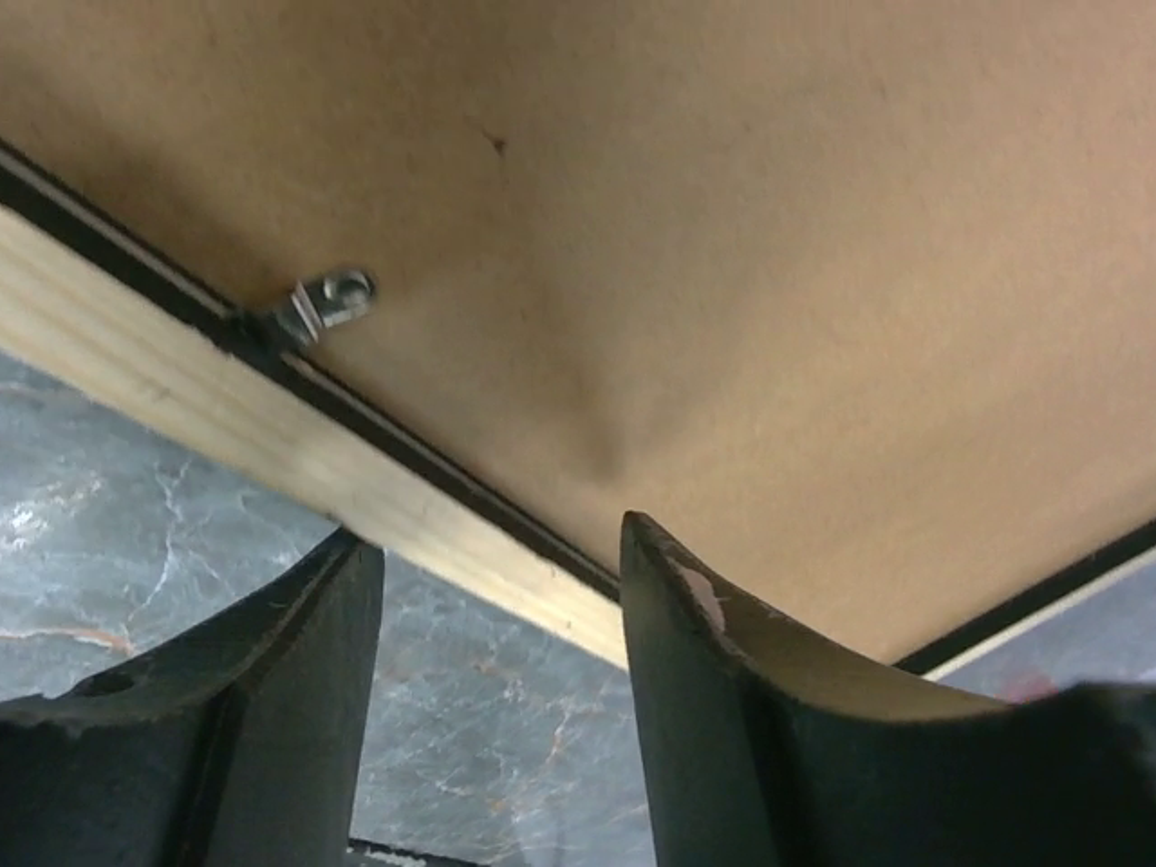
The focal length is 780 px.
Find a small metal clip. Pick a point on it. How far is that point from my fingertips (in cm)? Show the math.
Where the fingertips would meet: at (497, 534), depth ≈ 14.9 cm
Small metal clip: at (333, 297), depth ≈ 10.3 cm
Ahead = object depth − fingertip depth = 10.3 − 14.9 = -4.6 cm
Right of the fingertips ≈ -2.1 cm
Down from the fingertips ≈ -3.7 cm
Straight-line distance = √(ahead² + right² + down²) = √((-4.6)² + (-2.1)² + (-3.7)²) = 6.3 cm
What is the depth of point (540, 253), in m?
0.110
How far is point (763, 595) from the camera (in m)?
0.215
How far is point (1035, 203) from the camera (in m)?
0.140
